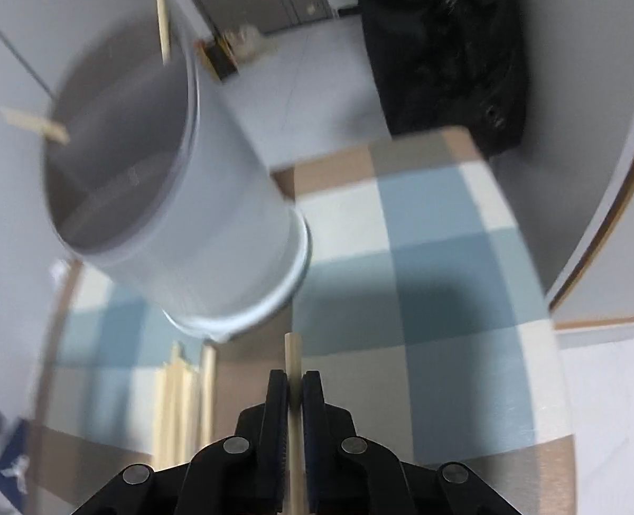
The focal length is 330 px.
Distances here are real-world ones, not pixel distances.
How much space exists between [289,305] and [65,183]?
160 millimetres

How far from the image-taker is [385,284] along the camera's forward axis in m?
0.190

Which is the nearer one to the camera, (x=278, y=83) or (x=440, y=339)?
(x=440, y=339)

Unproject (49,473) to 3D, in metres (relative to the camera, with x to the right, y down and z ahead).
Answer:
(-0.244, 0.190, 0.169)

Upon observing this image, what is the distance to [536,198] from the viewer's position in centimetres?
32.2

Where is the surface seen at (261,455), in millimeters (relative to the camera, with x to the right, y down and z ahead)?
(-13, 49, 69)

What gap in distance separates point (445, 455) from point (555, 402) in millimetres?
65

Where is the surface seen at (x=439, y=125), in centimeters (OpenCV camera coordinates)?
(13.2, -14.4, 31.4)

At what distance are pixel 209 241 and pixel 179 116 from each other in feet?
0.212

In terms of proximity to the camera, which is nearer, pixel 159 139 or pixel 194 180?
pixel 194 180

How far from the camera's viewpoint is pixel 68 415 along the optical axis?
0.200m

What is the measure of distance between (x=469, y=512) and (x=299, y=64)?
175.8 centimetres

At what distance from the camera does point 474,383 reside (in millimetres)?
143

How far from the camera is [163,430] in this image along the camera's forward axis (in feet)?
0.564

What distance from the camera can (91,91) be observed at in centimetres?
14.0

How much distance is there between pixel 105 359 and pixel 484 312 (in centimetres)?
28.3

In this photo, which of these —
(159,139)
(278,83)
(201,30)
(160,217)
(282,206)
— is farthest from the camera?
(201,30)

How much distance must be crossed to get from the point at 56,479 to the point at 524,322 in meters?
0.378

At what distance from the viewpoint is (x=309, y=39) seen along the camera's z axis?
167.9cm

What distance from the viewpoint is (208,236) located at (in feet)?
0.469

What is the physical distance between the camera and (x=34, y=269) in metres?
0.792

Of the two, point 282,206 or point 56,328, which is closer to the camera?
point 282,206

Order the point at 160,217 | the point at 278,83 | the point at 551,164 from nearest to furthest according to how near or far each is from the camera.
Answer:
the point at 160,217
the point at 551,164
the point at 278,83
